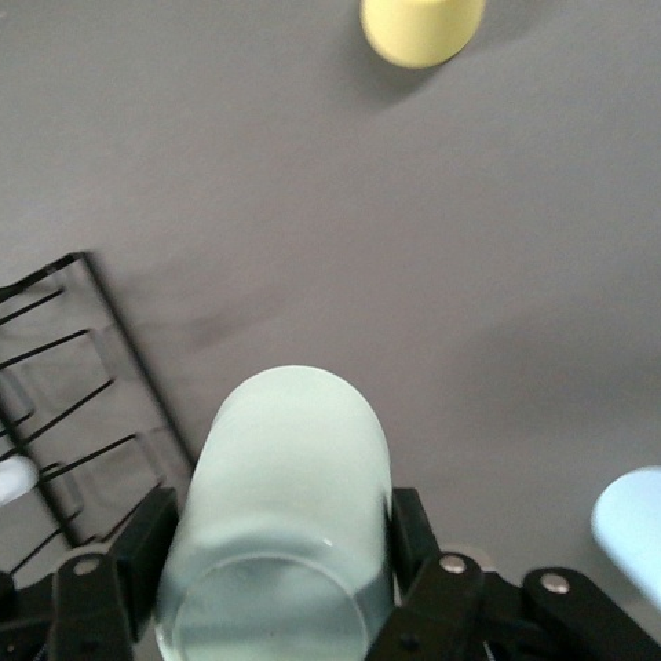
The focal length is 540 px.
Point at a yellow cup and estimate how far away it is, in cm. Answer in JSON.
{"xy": [412, 33], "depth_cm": 30.4}
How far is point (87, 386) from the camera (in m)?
0.416
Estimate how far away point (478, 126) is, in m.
0.348
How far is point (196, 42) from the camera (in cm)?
35.7
